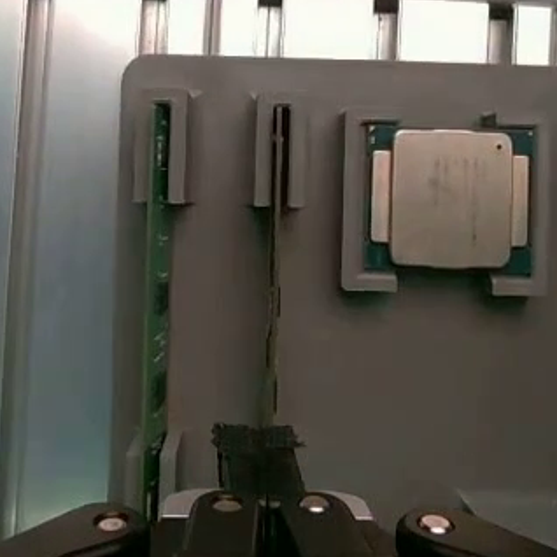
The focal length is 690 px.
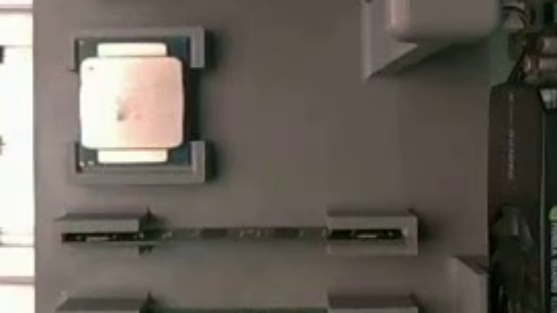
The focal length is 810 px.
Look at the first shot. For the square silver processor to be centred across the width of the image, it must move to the left.
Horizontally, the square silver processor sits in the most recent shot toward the left.
